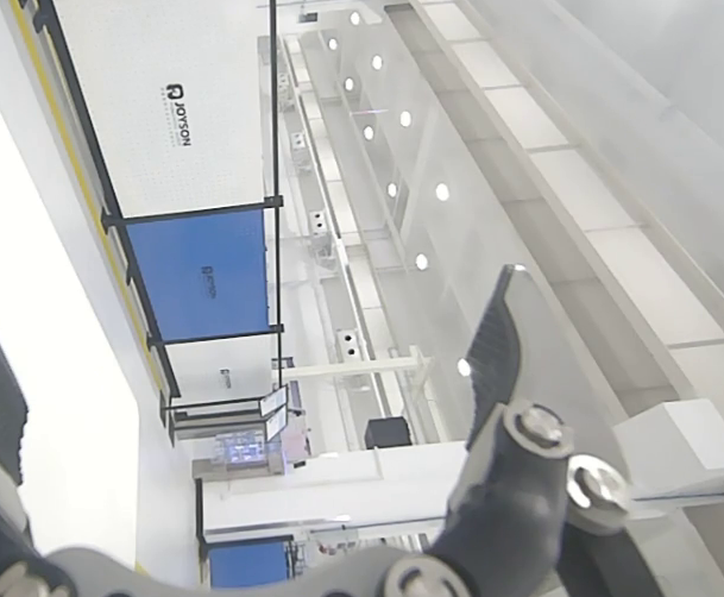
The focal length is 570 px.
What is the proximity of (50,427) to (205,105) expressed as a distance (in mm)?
2106

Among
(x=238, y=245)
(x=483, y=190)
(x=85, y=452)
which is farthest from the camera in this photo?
(x=483, y=190)

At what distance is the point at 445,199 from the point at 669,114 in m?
2.170

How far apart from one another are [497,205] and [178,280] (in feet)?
10.034

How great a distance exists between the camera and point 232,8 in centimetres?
205.9

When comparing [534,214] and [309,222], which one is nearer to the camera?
[534,214]

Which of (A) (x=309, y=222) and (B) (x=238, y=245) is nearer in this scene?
(B) (x=238, y=245)

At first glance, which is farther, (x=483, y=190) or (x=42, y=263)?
(x=483, y=190)

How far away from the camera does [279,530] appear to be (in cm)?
462.3

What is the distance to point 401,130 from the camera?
6.317 m

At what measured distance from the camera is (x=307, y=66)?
7244mm

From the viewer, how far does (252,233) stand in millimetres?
2918

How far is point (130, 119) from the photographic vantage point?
7.495ft

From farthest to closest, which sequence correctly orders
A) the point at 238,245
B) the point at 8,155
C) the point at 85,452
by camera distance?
the point at 238,245
the point at 85,452
the point at 8,155

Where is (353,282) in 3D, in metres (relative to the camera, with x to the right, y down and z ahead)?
(-0.122, -0.201, 6.552)

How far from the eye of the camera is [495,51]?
16.552 ft

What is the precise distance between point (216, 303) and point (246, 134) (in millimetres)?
1236

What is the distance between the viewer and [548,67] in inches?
183.69

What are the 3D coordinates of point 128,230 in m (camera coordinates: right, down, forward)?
(-1.246, -0.360, 2.697)

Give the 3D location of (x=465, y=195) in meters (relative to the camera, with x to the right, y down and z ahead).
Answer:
(0.948, -1.003, 5.471)

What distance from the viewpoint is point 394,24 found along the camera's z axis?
6.011 m

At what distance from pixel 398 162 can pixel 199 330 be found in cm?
375.3

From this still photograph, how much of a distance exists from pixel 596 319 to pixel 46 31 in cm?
413.4
